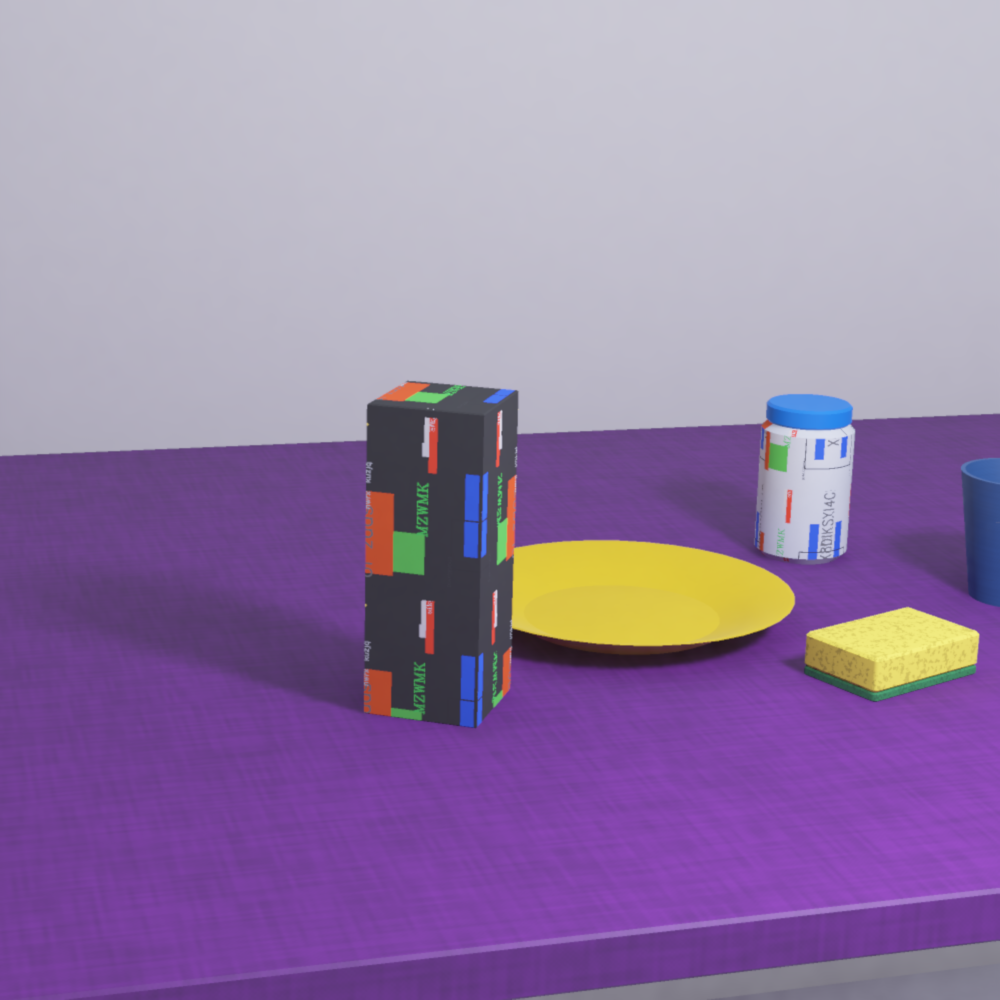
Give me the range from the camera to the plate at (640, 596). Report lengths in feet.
It's 4.9 ft away.
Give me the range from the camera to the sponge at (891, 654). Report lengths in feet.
It's 4.3 ft away.
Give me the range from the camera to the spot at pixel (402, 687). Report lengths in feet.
It's 4.1 ft away.
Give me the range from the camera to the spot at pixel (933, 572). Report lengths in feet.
It's 5.2 ft away.
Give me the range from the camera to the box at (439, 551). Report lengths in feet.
It's 4.0 ft away.
